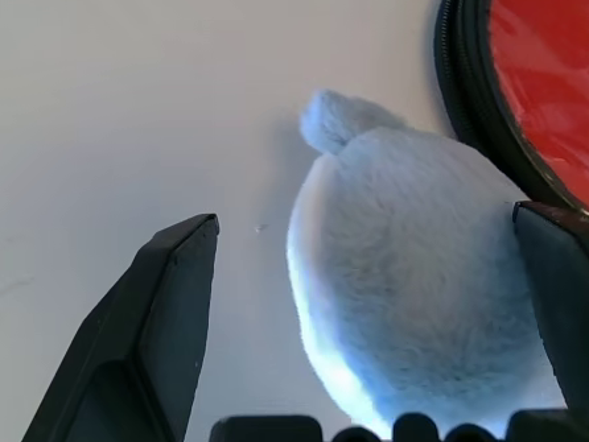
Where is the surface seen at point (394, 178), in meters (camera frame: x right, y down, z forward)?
(0.025, -0.011, 0.128)

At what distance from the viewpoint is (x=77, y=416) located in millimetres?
72

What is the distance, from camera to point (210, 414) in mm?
154

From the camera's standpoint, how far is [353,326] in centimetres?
11.5

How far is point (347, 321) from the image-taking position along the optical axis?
0.115m

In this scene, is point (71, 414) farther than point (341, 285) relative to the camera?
No

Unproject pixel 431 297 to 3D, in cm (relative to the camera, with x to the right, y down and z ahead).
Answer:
(3.1, 1.7, 11.5)

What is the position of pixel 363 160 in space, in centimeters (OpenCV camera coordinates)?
(1.8, -1.6, 13.2)

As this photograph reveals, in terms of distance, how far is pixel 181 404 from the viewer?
0.095 metres

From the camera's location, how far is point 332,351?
11.6cm

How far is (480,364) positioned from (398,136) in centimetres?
6.0

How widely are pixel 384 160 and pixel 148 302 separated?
0.229 ft

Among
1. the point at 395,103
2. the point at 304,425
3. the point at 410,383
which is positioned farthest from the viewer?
the point at 395,103

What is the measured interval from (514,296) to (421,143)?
0.147 feet

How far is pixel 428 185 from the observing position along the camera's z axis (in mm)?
126

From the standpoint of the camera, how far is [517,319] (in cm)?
11.3

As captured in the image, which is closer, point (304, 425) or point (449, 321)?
point (304, 425)

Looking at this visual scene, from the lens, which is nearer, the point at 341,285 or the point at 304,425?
the point at 304,425

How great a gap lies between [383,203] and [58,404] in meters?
0.080

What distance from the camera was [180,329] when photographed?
0.322ft

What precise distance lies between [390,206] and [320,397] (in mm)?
70

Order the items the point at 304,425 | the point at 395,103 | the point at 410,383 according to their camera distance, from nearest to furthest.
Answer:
the point at 304,425 < the point at 410,383 < the point at 395,103
